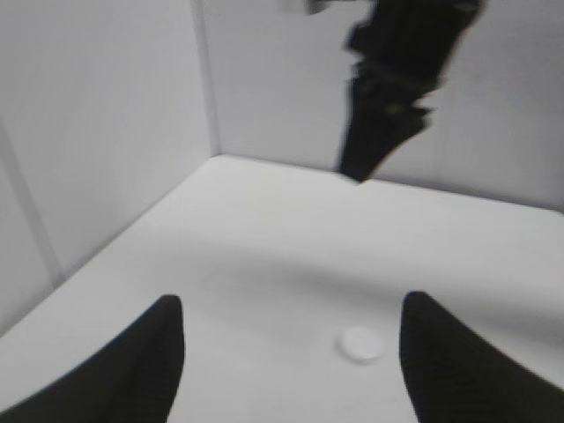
Q: Check: the spot at pixel (23,226) nearer than 10 in to camera?
A: Nope
Q: How far is the spot at pixel (506,344) from where the picture was taken (inches)? Digits only.
A: 16.8
Q: Estimate the true distance between the spot at pixel (506,344) and the spot at pixel (500,102). Answer in inches. Digits only.
A: 12.9
Q: Would the spot at pixel (33,122) be more than 30 in from the camera in this shot?
A: Nope
Q: Is the spot at pixel (500,102) farther from the camera than the spot at pixel (204,84), or is it the other way around?
A: spot at pixel (204,84)
